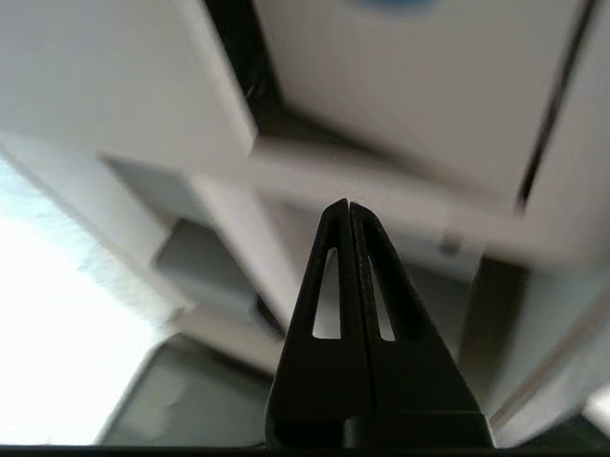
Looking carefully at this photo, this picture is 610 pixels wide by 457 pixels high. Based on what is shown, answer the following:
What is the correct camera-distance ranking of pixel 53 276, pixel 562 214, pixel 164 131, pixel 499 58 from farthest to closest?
pixel 53 276 > pixel 164 131 > pixel 562 214 > pixel 499 58

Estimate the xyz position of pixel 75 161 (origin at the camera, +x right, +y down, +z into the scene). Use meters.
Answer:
(-0.421, -0.123, 0.765)

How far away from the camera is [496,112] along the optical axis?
0.207m

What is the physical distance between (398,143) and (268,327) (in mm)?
795

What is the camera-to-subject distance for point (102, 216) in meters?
0.851

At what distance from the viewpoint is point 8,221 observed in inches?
28.50

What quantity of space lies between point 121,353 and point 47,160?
0.528 meters

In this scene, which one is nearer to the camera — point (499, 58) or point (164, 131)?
point (499, 58)

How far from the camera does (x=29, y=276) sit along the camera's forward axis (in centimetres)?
78.3

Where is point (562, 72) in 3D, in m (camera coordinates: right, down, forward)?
(0.110, -0.067, 0.176)

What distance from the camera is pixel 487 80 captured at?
19.5cm

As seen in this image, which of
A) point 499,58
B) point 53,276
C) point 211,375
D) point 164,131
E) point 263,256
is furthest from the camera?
point 211,375

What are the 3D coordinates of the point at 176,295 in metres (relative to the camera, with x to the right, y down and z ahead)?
(-0.308, 0.159, 0.993)

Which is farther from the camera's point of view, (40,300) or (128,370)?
(128,370)

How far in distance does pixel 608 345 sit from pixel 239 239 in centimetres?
45.5

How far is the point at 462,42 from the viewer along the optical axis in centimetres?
18.5

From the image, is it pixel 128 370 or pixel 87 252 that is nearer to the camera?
pixel 87 252

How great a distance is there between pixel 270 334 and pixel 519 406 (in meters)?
0.664

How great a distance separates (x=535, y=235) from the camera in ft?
0.878

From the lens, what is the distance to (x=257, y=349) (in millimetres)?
1077

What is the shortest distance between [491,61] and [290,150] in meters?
0.158

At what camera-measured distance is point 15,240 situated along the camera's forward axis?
0.743m

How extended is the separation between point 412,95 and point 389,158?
2.31 inches
